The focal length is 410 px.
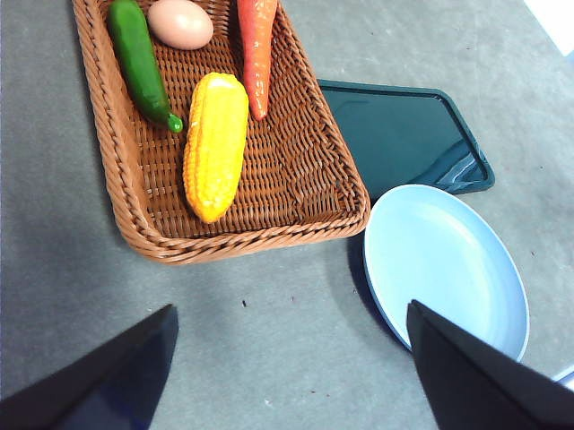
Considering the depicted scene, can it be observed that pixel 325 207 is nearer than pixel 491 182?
Yes

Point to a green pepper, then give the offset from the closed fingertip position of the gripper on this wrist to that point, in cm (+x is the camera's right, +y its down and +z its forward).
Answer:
(139, 62), offset (-12.7, -15.5, 21.1)

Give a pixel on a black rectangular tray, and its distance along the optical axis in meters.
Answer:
(404, 135), 0.510 meters

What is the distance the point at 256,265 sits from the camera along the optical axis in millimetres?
337

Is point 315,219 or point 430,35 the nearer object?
point 315,219

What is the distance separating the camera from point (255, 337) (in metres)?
0.309

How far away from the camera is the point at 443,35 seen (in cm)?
70.1

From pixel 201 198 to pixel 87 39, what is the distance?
0.138 metres

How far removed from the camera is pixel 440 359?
98 millimetres

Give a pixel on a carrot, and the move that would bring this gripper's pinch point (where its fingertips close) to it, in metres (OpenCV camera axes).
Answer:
[255, 53], offset (-0.037, -0.183, 0.262)

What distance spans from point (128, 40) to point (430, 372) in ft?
1.117

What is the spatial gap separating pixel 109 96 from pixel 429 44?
1.814 ft

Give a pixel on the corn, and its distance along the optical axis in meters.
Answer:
(215, 142), 0.308 meters

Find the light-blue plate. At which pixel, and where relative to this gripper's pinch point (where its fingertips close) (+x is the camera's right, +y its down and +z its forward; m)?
[444,264], offset (0.160, 0.023, 0.314)

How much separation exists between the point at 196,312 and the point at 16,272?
0.117 metres

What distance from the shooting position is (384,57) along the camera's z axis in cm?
58.1

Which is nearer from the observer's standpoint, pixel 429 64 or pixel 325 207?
pixel 325 207

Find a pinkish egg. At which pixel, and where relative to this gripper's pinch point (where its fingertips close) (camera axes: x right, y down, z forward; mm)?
(180,23), offset (-102, -202, 244)

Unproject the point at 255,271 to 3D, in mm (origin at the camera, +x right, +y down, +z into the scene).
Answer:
(-32, 46, 334)

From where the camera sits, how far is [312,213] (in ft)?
1.184

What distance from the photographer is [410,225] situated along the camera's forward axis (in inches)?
17.40

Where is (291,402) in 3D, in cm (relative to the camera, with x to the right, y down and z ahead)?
(-0.1, 13.7, 29.9)

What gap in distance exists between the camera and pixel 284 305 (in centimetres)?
33.2
